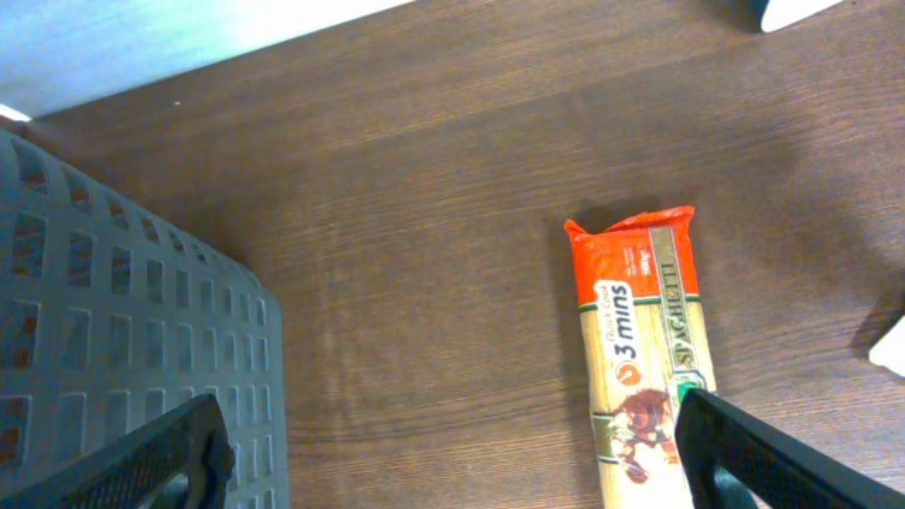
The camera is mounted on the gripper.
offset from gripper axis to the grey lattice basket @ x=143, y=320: 6.2 in to the left, then 2.3 in down
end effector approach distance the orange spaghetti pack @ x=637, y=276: 8.5 in
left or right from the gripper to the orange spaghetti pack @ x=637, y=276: Right
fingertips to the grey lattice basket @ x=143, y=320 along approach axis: 4.8 in
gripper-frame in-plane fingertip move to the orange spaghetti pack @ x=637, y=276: 5.1 in to the right, then 3.3 in down
